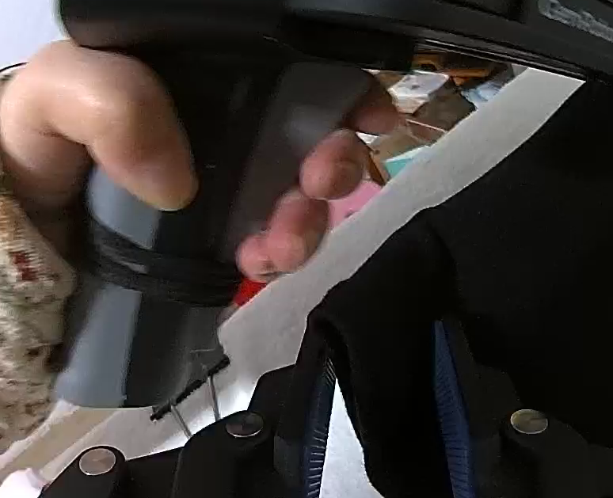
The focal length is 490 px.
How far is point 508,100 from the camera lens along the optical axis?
230mm

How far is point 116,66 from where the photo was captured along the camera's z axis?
0.084 metres

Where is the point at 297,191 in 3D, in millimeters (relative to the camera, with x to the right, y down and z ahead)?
(-2, -14, 123)

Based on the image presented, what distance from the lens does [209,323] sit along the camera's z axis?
143mm

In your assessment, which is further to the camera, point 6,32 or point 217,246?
point 6,32

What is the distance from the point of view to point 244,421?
0.083 m

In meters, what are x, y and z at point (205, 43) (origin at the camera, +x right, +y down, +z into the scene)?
(-0.020, -0.038, 0.086)

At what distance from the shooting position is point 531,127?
0.209 meters

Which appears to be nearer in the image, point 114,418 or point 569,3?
point 569,3

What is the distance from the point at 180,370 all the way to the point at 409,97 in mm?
677

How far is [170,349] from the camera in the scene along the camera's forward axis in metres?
0.140

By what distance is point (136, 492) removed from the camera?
0.231 feet

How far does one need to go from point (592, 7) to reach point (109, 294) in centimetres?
13.6

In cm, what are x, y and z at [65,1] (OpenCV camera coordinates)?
(-4.6, -4.3, 7.4)

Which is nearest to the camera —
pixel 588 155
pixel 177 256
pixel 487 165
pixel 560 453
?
pixel 560 453

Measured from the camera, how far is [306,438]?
0.079m

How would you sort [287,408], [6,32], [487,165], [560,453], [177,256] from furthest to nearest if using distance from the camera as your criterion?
[6,32], [487,165], [177,256], [287,408], [560,453]

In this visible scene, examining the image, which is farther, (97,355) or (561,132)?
(561,132)

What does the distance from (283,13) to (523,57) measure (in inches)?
1.86

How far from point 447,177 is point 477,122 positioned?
0.042 meters

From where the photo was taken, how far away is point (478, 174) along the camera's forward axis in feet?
0.679

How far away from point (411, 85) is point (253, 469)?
0.756 meters

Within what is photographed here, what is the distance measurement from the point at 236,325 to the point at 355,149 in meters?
0.123
